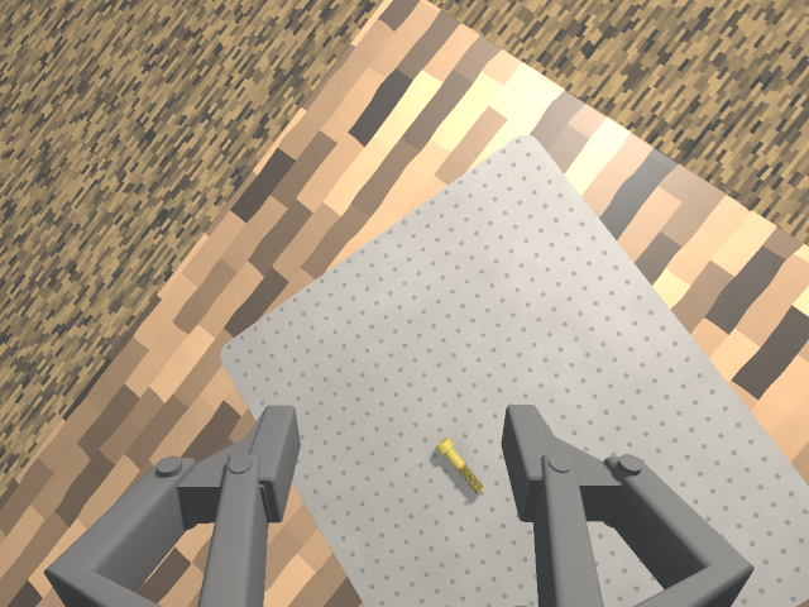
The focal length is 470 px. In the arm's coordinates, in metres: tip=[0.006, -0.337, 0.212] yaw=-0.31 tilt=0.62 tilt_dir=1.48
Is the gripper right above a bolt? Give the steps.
Bolt: pixel (459, 464)
Spot straight below the gripper: (449, 373)
Gap right in the image ≈ 0.007 m
Gap up in the image ≈ -0.063 m
Image right, in the arm's axes = (cos(yaw), sin(yaw)) = (cos(-0.31), sin(-0.31)) = (0.952, -0.305)
Image up, in the arm's axes = (-sin(yaw), cos(yaw)) = (0.305, 0.952)
Move = gap right × image right + gap up × image up = 0.007 × (0.952, -0.305) + (-0.063) × (0.305, 0.952) = (-0.013, -0.062) m
Target = tip + move = (0.006, -0.337) + (-0.013, -0.062) = (-0.007, -0.399) m
Distance to move = √((-0.013)² + (-0.062)²) = 0.063 m
Lined up (within 0.02 m)? 0.063 ≥ 0.02, so no
